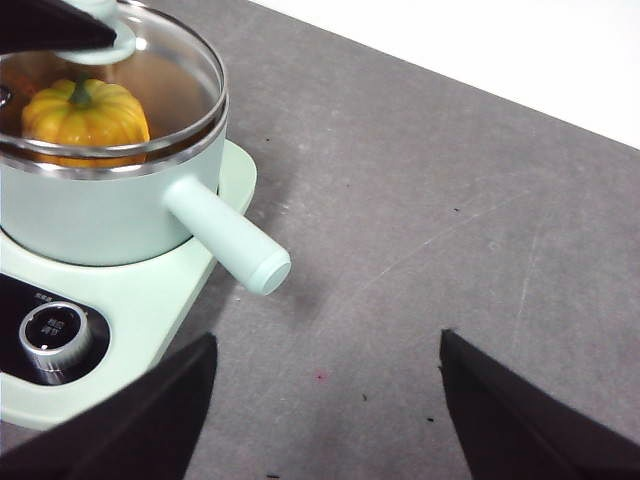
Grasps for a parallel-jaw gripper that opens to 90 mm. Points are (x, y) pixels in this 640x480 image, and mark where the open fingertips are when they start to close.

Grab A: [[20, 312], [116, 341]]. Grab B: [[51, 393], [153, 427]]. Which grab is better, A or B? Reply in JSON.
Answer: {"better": "A", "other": "misses"}

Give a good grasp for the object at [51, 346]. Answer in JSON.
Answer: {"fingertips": [[38, 386], [79, 303]]}

